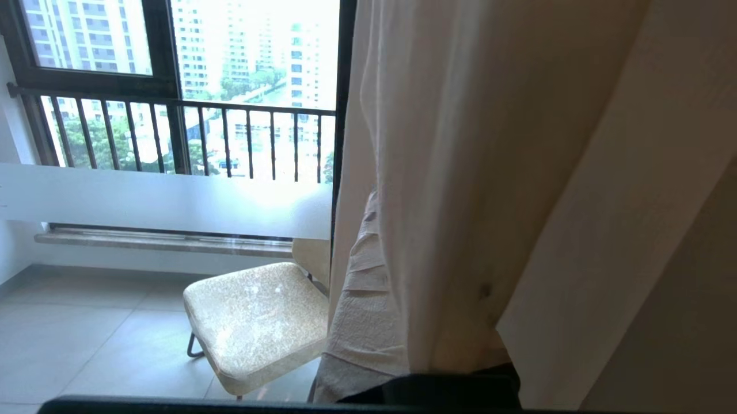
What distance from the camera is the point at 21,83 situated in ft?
5.74

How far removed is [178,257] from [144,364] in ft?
1.83

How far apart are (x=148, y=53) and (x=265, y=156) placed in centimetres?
71.4

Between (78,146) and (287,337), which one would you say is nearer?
(287,337)

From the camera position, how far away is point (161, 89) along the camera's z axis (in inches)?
70.45

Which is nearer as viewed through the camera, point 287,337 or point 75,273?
point 287,337

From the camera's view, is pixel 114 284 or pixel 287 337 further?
pixel 114 284

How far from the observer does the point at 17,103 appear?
1.75 meters

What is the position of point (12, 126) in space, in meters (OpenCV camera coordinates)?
(-1.736, -0.428, 1.763)

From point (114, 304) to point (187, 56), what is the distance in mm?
1303

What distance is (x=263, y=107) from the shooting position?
5.968ft

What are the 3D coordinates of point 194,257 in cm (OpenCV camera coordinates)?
(-94.8, 23.4, 196.1)

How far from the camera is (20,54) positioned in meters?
1.71

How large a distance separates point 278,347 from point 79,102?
1.61 meters

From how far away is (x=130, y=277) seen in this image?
207.0 cm

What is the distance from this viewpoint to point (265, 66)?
1.75 metres

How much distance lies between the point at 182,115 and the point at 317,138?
2.243ft

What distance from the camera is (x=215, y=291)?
1.49 metres

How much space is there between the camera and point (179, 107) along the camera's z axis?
1.82 meters

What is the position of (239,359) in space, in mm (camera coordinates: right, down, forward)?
(-433, 471, 1198)

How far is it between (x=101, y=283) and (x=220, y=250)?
695 mm
